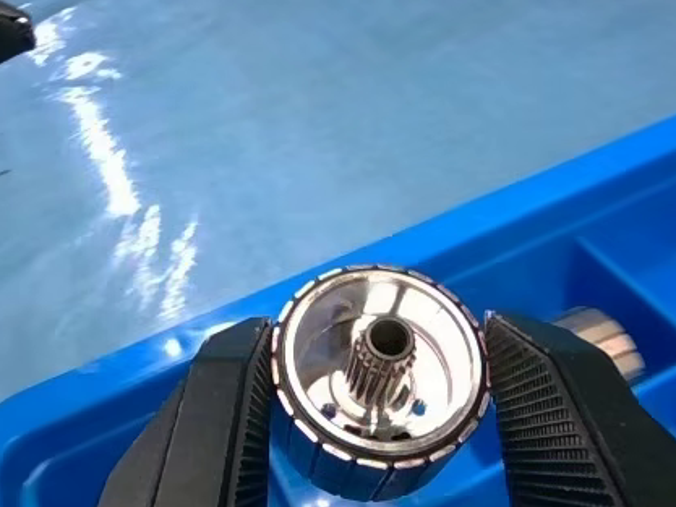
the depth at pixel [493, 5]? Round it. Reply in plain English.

It's roughly 40 centimetres from the lens.

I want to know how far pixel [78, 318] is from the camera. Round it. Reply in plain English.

25 centimetres from the camera.

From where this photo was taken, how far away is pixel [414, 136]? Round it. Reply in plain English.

It's 32 centimetres away.

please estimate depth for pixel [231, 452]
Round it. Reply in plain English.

Maybe 7 centimetres.

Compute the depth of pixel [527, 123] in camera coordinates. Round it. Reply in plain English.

The camera is 32 centimetres from pixel [527, 123].

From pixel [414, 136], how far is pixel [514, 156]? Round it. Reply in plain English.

Just about 5 centimetres.

